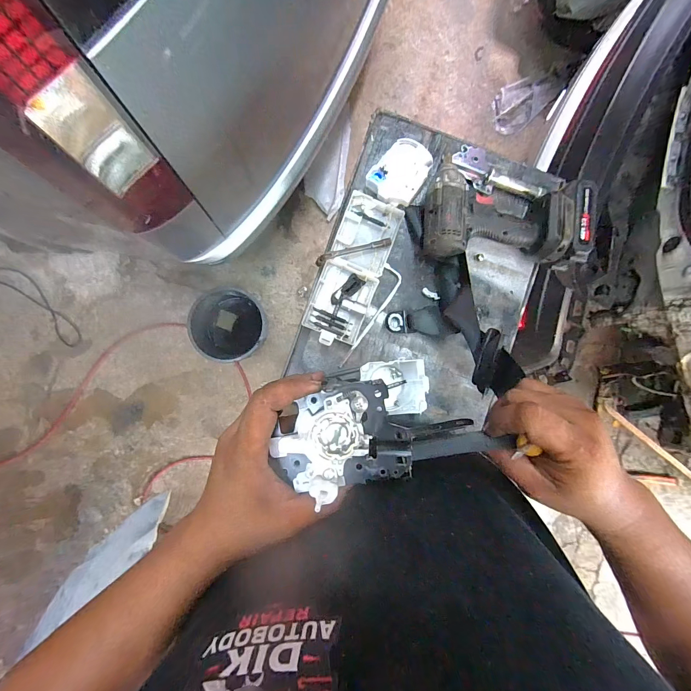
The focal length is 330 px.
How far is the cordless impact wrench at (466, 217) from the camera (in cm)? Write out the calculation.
Edges: (422, 211), (592, 219)
True size across the line of sight ≈ 25.7 cm
Apparent size = √((592 - 422)² + (219 - 211)²) = 170 px
Depth = focal length × true size / apparent size = 330 × 25.7 / 170 = 49.9 cm
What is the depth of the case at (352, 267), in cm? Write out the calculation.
Edges: (372, 196), (325, 345)
True size across the line of sight ≈ 24.0 cm
Apparent size = √((372 - 325)² + (345 - 196)²) = 156 px
Depth = focal length × true size / apparent size = 330 × 24.0 / 156 = 50.8 cm
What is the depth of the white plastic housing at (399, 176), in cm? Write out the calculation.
Edges: (424, 146), (378, 199)
True size across the line of sight ≈ 10.8 cm
Apparent size = √((424 - 378)² + (199 - 146)²) = 70 px
Depth = focal length × true size / apparent size = 330 × 10.8 / 70 = 50.9 cm
